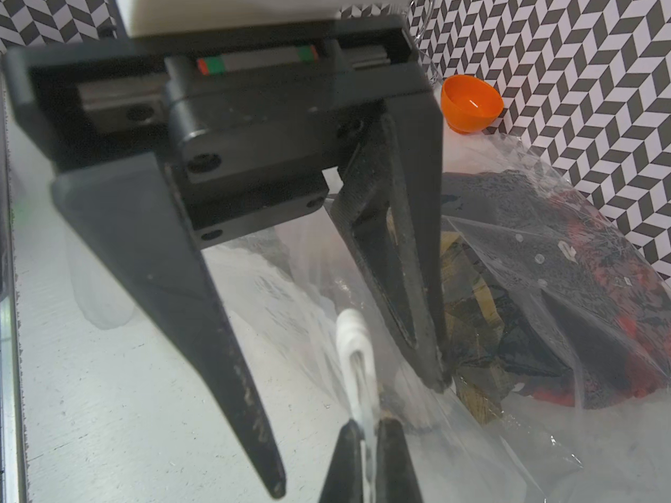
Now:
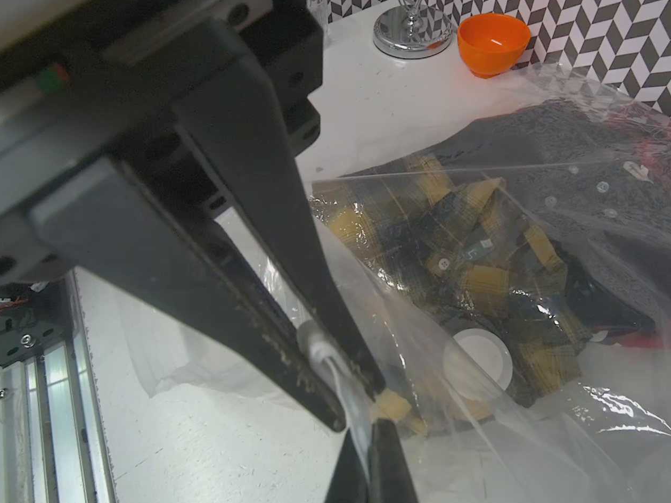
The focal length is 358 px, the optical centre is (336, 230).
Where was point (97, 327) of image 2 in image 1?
[30, 293]
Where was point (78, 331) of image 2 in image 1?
[6, 294]
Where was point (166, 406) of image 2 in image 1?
[99, 390]
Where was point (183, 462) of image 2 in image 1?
[108, 451]
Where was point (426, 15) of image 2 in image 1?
hidden
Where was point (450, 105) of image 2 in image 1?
hidden
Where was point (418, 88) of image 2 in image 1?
hidden
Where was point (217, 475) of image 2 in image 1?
[143, 468]
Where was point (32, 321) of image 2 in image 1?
out of view
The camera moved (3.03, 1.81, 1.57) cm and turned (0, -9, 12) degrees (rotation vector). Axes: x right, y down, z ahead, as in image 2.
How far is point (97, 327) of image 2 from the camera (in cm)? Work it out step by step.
In image 1: (30, 293)
Lens distortion: small
Without the rotation = (30, 293) rotated by (0, 9, -12) degrees = (133, 337)
Shift in x = 133 − 97 = 36 px
Pixels from centre = 133 − 336 = -203 px
Depth = (focal length × move right − pixels from centre × move ahead) / shift = (358 × 3.03 − (-203) × 1.57) / 36 = (1084.74 − (-318.71)) / 36 = 1403.45 / 36 = 39.0 cm
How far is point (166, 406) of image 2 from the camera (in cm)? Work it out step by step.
In image 1: (99, 390)
Lens distortion: small, but non-square pixels can throw off triangulation
Depth ≈ 33.9 cm
